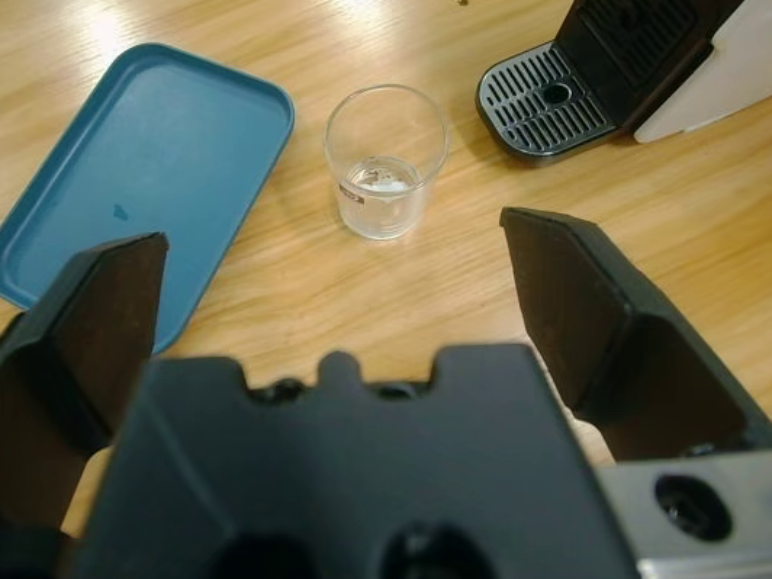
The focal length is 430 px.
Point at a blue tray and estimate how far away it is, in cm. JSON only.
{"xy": [171, 148], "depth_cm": 34.9}
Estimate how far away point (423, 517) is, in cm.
3.9
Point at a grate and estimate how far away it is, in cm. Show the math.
Location: (533, 99)
Opposite edges: (505, 61), (569, 149)
Size in pixels = √((569 − 505)² + (149 − 61)²) = 109 px
Physical size ≈ 8.2 cm
Depth = focal length × physical size / size in pixels = 430 × 8.2 / 109 = 32.3 cm
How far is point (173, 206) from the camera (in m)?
0.334
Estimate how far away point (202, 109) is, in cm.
35.7
